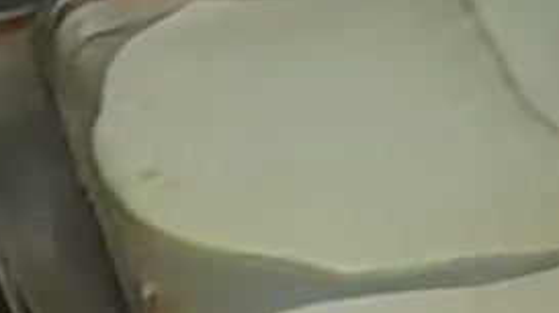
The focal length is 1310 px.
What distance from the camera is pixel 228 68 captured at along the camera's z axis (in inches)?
22.62

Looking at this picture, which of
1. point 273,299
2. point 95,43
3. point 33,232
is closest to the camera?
point 273,299

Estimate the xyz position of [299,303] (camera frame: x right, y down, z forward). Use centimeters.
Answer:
(0.8, 5.4, 48.4)

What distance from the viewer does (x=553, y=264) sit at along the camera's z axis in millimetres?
499

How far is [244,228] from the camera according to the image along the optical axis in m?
0.51

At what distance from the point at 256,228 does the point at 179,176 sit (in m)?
0.04

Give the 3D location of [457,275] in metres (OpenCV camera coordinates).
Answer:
(0.067, 0.045, 0.495)

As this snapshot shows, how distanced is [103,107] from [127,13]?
0.192ft

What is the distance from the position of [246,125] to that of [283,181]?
36mm

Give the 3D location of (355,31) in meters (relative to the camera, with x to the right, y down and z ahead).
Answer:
(0.034, -0.056, 0.590)

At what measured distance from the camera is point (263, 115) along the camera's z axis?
1.805ft

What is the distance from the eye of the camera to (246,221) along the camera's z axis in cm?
50.9

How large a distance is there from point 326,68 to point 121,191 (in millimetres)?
109

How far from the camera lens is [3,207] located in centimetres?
53.8

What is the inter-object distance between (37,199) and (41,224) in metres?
0.01

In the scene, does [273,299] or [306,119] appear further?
[306,119]

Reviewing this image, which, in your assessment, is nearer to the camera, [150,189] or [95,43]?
[150,189]

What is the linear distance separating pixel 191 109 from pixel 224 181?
0.05 m

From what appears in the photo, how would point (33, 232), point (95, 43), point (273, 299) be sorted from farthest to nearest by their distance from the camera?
point (95, 43), point (33, 232), point (273, 299)

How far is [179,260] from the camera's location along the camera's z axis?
49.9cm

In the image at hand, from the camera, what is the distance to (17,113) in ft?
1.90

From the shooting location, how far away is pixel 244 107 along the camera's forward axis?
1.816ft
